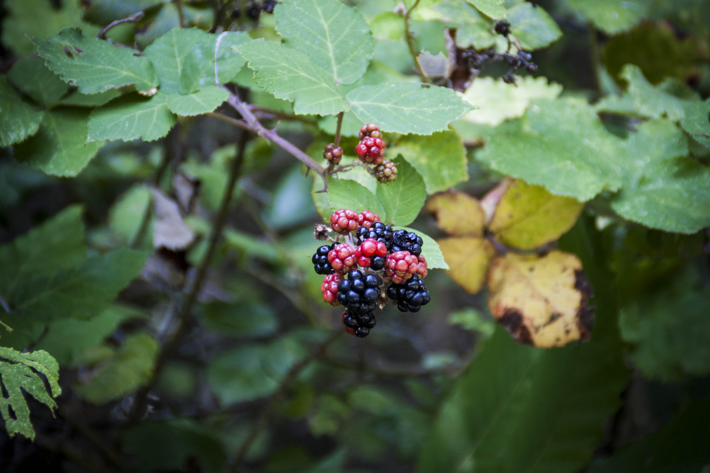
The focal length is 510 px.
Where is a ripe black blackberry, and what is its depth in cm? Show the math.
Position in the image: (358, 292)
Opposite edges: (353, 315), (361, 271)
Apparent span = √((361 − 353)² + (315 − 271)²) = 45 px
Actual span ≈ 1.5 cm
Distance = focal length × actual span / apparent span = 510 × 1.5 / 45 = 17.0 cm
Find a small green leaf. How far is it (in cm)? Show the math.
Position in the image: (407, 107)
Opposite edges: (348, 101), (469, 110)
Apparent span = √((469 − 348)² + (110 − 101)²) = 121 px
Actual span ≈ 4.7 cm
Distance = focal length × actual span / apparent span = 510 × 4.7 / 121 = 19.8 cm
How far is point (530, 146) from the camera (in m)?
0.252
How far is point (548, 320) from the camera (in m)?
0.233
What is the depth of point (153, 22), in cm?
28.5
